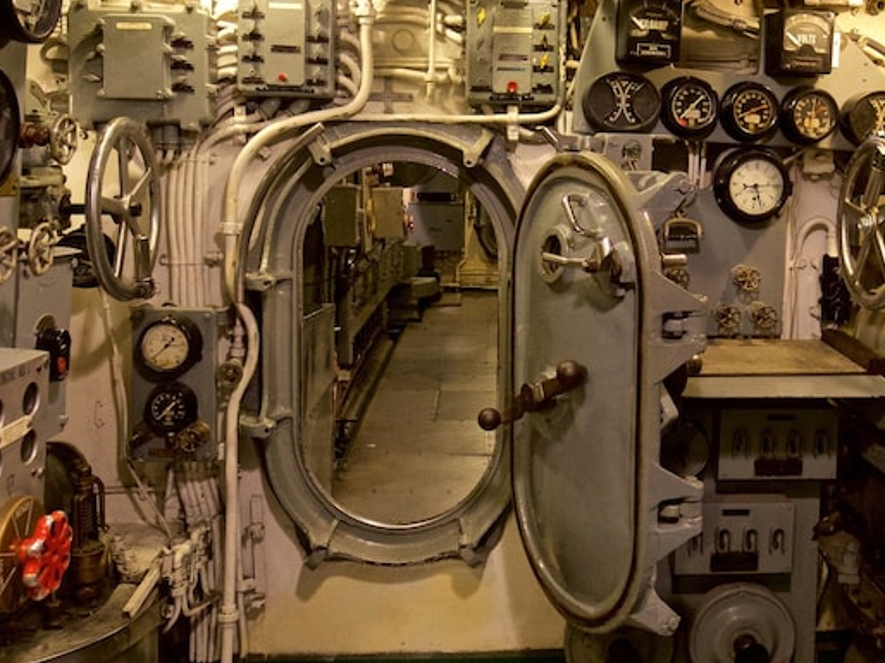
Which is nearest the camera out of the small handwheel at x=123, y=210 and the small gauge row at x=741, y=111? The small handwheel
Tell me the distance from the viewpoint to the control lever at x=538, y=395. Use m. Approx. 1.825 m
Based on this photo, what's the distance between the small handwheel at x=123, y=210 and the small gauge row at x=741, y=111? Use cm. Approx. 150.0 cm
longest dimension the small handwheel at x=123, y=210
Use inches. Approx. 14.7 in
